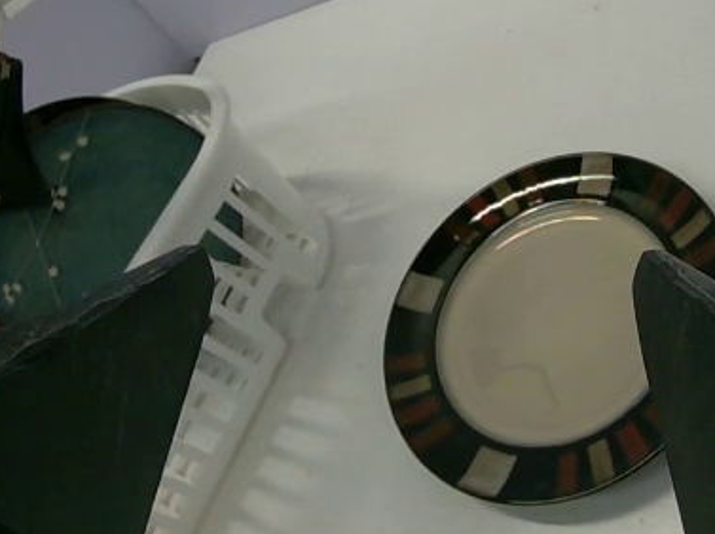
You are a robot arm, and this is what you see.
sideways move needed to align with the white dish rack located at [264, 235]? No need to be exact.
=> Left 13 cm.
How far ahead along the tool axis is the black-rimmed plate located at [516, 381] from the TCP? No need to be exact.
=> 11 cm.
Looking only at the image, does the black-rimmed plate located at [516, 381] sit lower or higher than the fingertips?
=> Lower.
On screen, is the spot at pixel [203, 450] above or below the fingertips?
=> Below.
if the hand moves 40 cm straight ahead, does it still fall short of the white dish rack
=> No.
